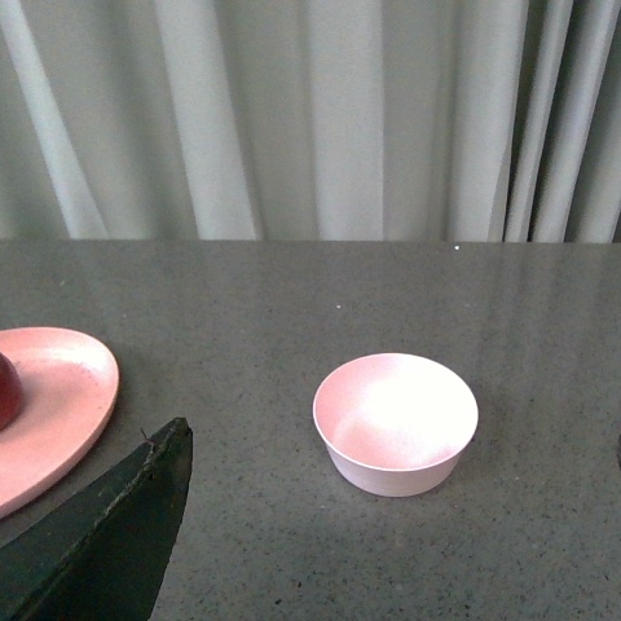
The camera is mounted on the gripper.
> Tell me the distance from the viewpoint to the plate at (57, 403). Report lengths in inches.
17.2 inches
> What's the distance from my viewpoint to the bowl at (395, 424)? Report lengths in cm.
42.4 centimetres
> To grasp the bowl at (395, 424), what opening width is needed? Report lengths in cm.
11.9 centimetres
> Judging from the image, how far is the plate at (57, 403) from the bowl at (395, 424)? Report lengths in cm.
28.8 centimetres
